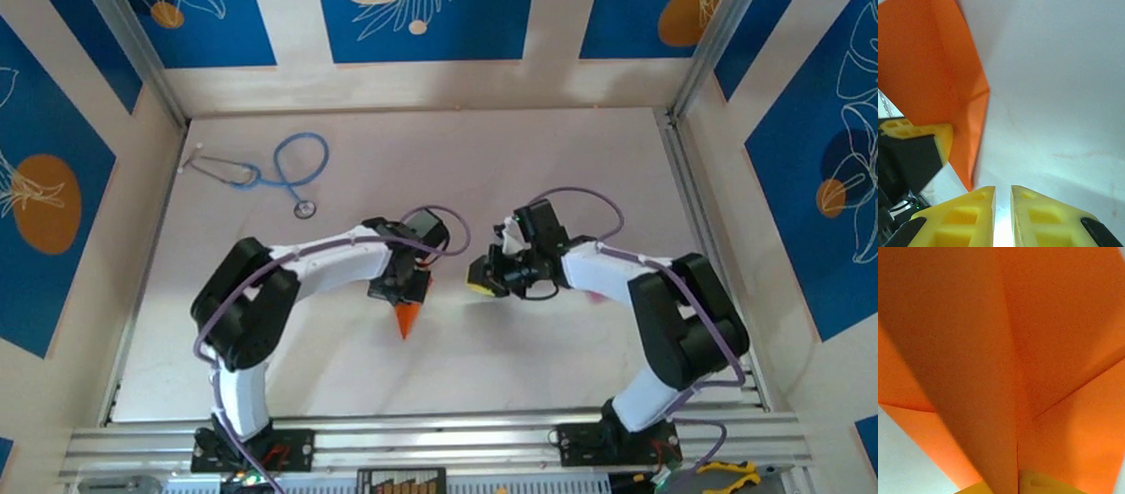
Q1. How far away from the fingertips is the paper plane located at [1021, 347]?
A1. 4.8 centimeters

